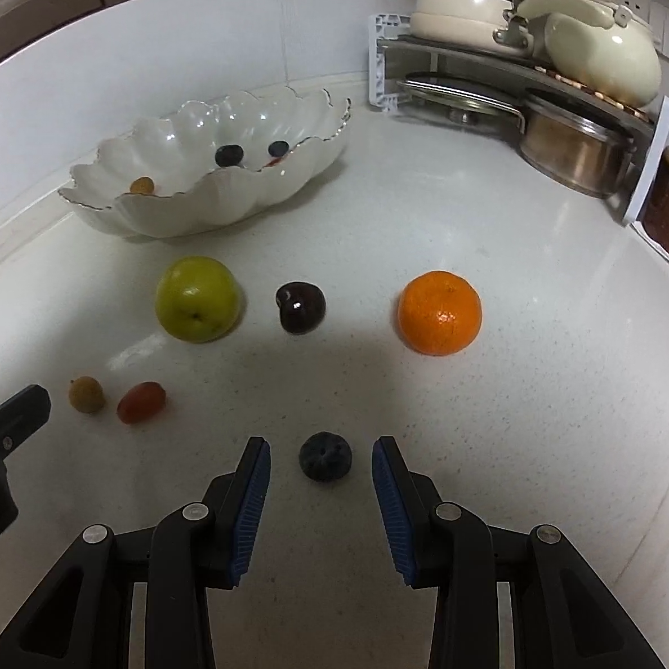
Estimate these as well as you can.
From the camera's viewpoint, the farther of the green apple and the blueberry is the green apple.
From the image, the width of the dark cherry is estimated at 26 mm.
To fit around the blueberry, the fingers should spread 23 mm.
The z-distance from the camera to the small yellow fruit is 162 mm.
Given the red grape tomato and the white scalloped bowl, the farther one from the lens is the white scalloped bowl.
